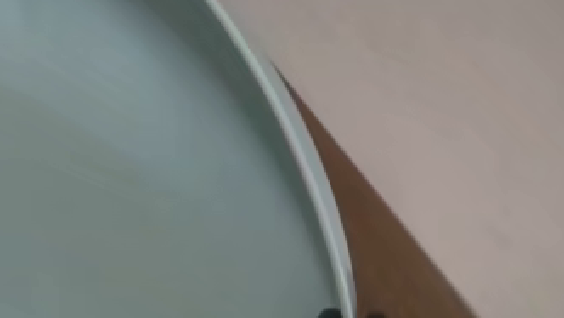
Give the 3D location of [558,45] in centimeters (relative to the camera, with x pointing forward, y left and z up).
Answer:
(52.9, -28.2, 11.6)

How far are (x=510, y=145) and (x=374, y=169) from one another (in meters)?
0.17

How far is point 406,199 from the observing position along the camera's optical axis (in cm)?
68.2

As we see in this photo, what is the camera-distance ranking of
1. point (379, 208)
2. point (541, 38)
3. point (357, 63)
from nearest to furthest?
point (541, 38)
point (357, 63)
point (379, 208)

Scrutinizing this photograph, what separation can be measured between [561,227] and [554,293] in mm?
102

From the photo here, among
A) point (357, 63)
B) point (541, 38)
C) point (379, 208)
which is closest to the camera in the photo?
point (541, 38)

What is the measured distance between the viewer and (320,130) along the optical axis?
2.211ft

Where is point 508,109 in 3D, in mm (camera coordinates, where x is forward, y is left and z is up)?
(579, -250, 54)

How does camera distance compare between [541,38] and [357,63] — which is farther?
[357,63]

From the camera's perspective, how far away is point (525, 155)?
0.60 m

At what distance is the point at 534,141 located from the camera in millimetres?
586

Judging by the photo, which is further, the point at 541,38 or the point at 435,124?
the point at 435,124

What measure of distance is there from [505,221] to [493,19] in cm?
25.0

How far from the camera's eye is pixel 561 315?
0.68 m

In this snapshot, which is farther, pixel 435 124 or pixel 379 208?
pixel 379 208

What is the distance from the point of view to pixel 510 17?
534 mm

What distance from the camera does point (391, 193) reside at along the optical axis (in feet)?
2.25

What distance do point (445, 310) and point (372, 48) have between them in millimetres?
344

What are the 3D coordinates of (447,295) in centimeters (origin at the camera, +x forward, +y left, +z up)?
(71.2, -21.9, -17.9)

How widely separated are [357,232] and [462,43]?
0.24 metres

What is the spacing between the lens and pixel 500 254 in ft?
2.20

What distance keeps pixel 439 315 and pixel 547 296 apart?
0.479 ft

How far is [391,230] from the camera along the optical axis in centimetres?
68.8
